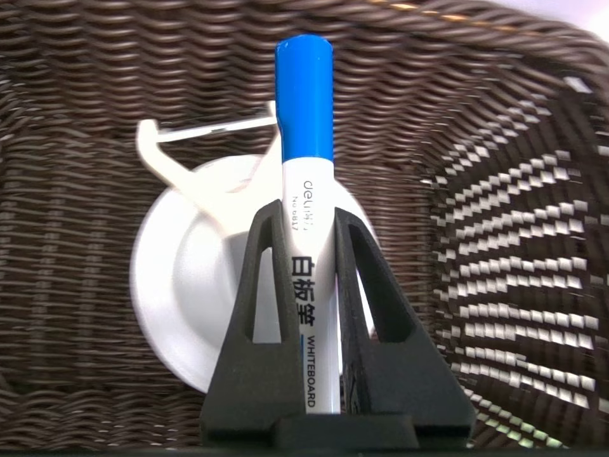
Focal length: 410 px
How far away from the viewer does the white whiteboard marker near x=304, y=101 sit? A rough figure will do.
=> 15 centimetres.
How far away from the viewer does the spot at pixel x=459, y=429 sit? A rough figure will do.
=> 9 centimetres.
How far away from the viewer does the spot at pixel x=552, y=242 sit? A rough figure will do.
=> 18 centimetres.
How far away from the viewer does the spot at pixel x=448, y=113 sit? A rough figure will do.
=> 21 centimetres.
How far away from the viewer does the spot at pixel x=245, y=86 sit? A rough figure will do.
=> 18 centimetres.
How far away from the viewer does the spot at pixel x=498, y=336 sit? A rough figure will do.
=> 20 centimetres.
